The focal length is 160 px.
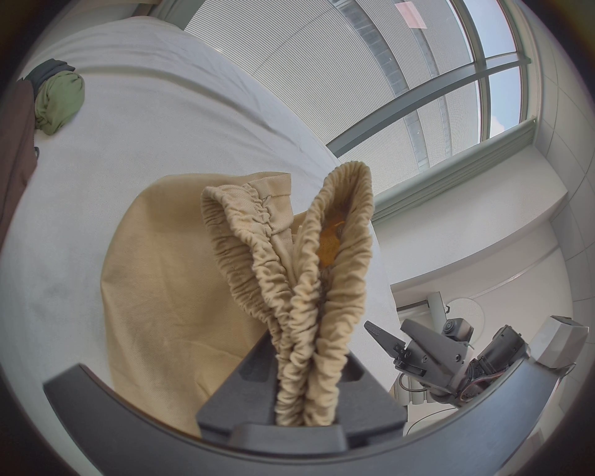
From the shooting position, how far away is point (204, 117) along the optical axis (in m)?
0.259

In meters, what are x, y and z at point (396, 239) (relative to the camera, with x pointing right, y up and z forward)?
(1.136, -0.011, 1.678)

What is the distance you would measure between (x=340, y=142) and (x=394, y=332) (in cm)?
133.8

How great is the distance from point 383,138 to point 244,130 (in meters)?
1.227

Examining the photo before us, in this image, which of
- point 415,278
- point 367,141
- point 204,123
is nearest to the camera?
point 204,123

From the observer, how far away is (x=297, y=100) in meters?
0.893

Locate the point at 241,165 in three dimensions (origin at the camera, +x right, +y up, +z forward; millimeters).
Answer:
(-113, 147, 297)

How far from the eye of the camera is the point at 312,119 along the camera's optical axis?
40.45 inches

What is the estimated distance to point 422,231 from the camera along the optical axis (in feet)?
4.916

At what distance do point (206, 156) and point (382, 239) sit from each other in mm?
1946

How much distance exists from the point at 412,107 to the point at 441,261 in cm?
146.6

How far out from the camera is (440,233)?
136.8 cm

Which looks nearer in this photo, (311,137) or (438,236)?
(311,137)

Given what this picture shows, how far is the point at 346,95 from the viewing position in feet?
2.862

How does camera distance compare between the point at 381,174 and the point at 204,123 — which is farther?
the point at 381,174

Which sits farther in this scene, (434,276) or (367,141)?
(434,276)

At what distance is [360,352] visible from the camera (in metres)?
0.351

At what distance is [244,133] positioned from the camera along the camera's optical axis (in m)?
0.344

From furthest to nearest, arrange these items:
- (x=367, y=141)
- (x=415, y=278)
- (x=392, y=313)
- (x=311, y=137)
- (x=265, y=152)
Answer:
(x=415, y=278)
(x=367, y=141)
(x=311, y=137)
(x=392, y=313)
(x=265, y=152)

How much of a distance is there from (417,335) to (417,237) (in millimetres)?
1880

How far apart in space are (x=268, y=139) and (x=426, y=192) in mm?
1740

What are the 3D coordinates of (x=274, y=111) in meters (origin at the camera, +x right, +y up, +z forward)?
(-0.103, 0.553, 0.585)

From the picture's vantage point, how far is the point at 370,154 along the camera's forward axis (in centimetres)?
121.5
